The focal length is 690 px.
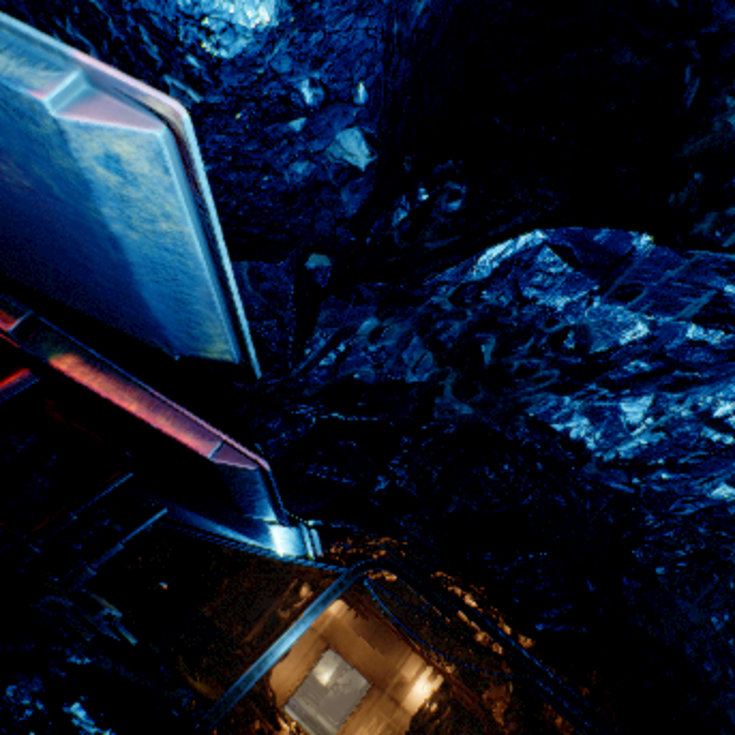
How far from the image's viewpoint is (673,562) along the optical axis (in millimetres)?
6937

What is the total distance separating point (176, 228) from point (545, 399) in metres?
2.22

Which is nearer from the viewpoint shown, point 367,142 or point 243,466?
point 367,142

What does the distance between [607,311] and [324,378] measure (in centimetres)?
174

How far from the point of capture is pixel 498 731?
634 inches

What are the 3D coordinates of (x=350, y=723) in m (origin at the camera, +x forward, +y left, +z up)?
(21.72, 0.36, -10.87)

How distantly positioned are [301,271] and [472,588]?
726cm

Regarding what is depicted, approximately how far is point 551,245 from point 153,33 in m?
2.34

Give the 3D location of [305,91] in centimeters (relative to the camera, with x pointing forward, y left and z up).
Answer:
(220, 19, 89)

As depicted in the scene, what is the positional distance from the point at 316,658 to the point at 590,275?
21.5 m

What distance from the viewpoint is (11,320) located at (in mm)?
4918

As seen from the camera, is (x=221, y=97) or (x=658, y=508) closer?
(x=221, y=97)

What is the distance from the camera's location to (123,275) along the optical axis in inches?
114

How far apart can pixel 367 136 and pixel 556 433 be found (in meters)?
2.07

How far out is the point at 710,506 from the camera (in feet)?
11.9

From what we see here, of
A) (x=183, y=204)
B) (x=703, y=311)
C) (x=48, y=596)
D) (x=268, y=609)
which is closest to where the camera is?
(x=183, y=204)

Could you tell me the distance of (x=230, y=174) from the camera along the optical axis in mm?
2582

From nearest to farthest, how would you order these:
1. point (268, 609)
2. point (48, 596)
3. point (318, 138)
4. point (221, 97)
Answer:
point (221, 97), point (318, 138), point (48, 596), point (268, 609)

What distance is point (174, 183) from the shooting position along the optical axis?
88.6 inches

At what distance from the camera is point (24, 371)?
18.8 feet

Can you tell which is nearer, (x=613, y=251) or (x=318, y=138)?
(x=318, y=138)

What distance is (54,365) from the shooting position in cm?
491

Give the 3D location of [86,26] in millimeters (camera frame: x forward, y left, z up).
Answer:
(2135, 821, 1024)
